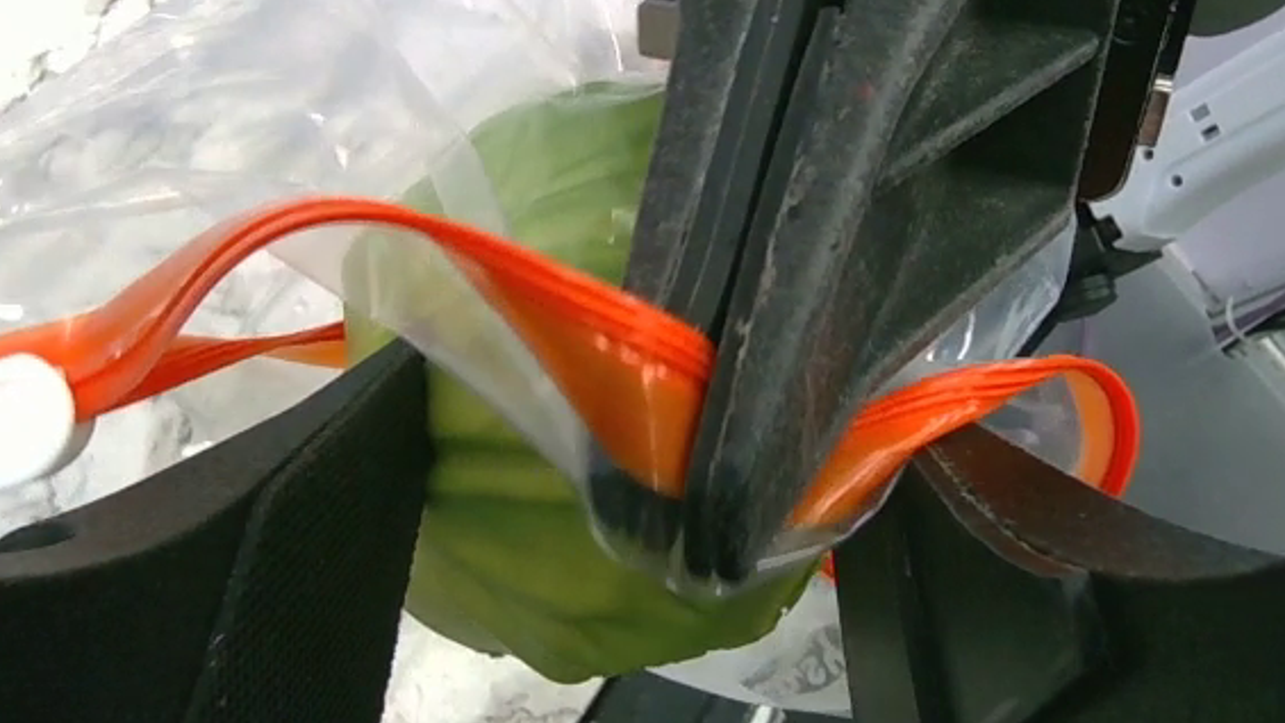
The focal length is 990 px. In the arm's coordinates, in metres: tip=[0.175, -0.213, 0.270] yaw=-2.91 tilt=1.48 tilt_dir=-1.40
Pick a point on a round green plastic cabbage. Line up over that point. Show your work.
Round green plastic cabbage: pixel (494, 549)
Where the gripper would land: (627, 348)
Gap right in the image ≈ -0.017 m
Gap up in the image ≈ -0.032 m
Image right, in the arm's axes = (cos(yaw), sin(yaw)) = (cos(-2.91), sin(-2.91)) = (-0.973, -0.230)
Image up, in the arm's axes = (-sin(yaw), cos(yaw)) = (0.230, -0.973)
Move = gap right × image right + gap up × image up = -0.017 × (-0.973, -0.230) + (-0.032) × (0.230, -0.973) = (0.009, 0.035) m
New position = tip + move = (0.175, -0.213) + (0.009, 0.035) = (0.184, -0.178) m
Length of the move = √(0.009² + 0.035²) = 0.036 m
Already lined up (within 0.02 m)? 0.036 ≥ 0.02, so no
